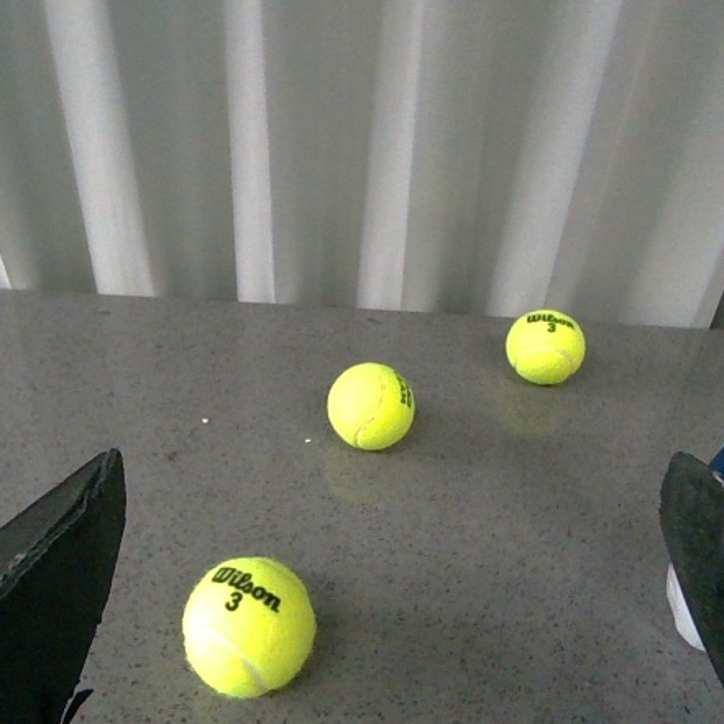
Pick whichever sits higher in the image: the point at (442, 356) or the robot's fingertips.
The point at (442, 356)
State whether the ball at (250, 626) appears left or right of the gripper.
Left
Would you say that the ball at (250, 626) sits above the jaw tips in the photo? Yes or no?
No
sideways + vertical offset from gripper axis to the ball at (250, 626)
Left: 0.046 meters, down: 0.207 meters
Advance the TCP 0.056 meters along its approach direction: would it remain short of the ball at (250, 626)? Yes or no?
Yes
